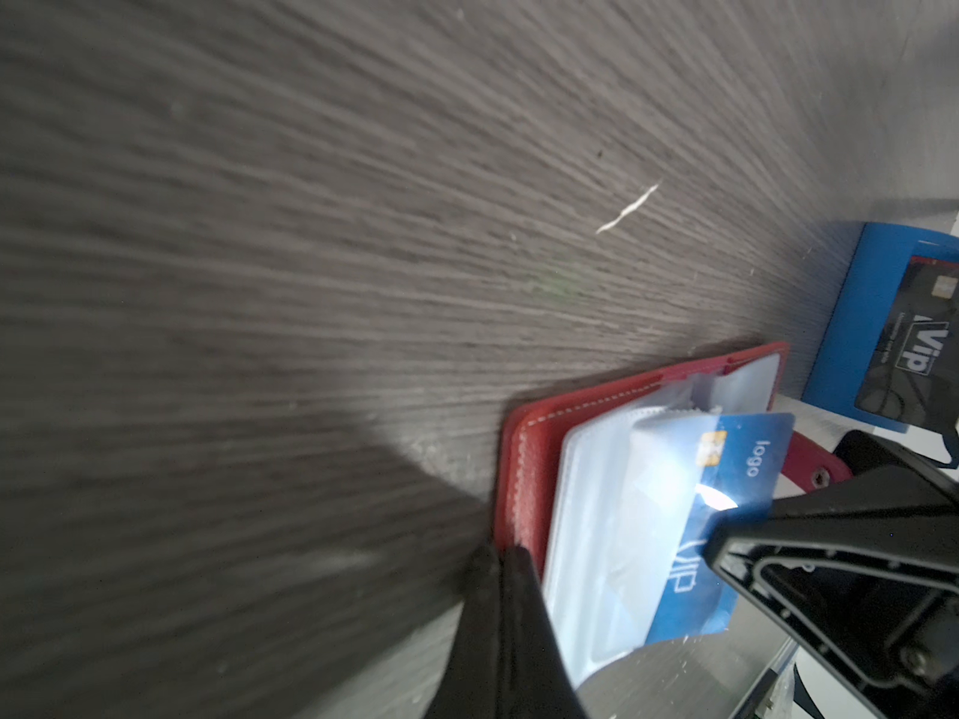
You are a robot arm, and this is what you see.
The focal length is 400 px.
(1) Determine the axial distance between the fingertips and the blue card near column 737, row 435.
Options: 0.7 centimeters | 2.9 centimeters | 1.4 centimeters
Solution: 2.9 centimeters
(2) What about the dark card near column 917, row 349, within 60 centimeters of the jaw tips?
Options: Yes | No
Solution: Yes
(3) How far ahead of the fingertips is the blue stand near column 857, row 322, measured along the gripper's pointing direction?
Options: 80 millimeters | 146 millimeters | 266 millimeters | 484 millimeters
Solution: 146 millimeters
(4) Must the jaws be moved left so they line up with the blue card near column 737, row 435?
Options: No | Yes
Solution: No
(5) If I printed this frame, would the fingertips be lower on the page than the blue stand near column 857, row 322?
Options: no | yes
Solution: yes
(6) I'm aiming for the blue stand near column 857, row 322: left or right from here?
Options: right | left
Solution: right
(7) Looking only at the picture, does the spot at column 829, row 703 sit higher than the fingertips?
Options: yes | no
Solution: no
